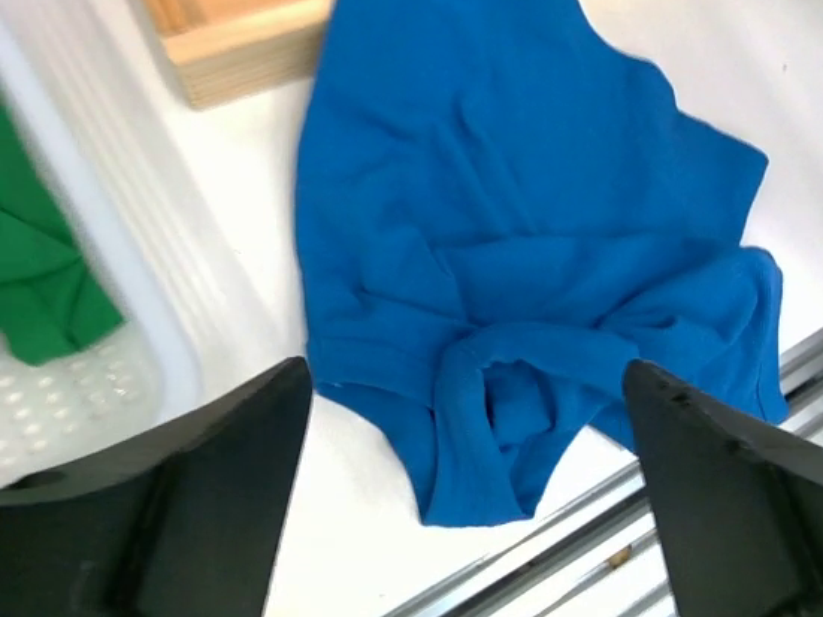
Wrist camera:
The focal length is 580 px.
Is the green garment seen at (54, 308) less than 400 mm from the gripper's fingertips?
yes
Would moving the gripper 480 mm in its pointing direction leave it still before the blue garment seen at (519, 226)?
no
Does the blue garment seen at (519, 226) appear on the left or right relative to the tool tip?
right
